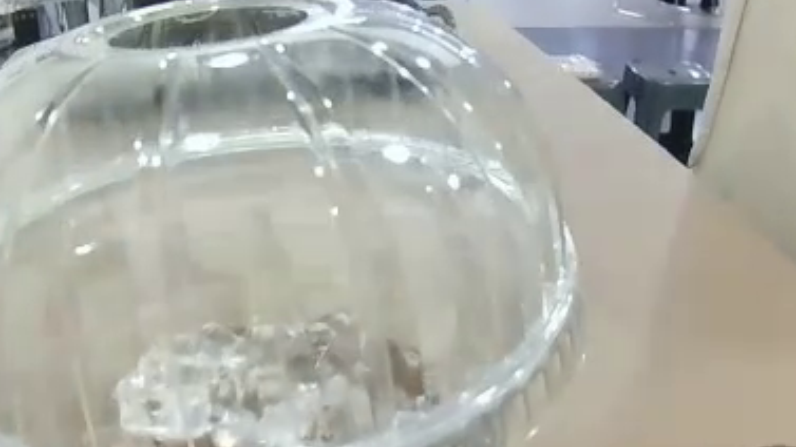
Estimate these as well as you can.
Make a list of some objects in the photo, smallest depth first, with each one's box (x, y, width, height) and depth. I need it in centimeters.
- black stool: [623, 61, 89, 101]; 220.4 cm
- black stool: [581, 63, 48, 51]; 221.5 cm

